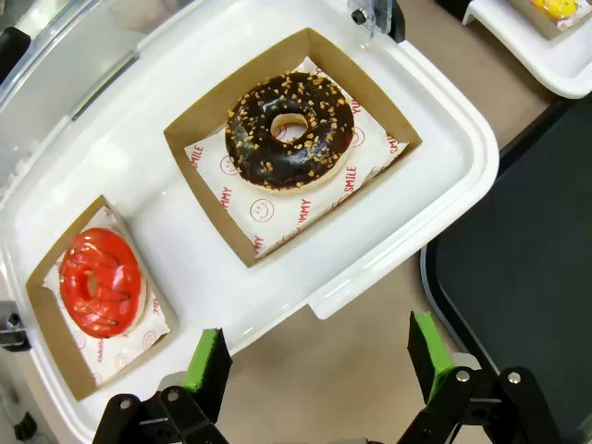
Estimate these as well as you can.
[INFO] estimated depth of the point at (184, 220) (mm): 259
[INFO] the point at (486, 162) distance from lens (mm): 204
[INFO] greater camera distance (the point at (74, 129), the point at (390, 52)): point at (74, 129)
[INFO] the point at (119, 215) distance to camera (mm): 270
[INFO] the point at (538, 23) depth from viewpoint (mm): 202
